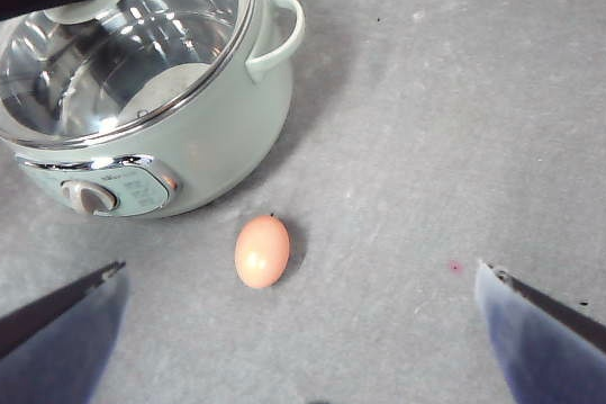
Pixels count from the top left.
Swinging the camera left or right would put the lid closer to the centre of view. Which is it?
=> left
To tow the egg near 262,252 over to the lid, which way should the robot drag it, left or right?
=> left
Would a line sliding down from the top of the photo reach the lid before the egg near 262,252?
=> yes
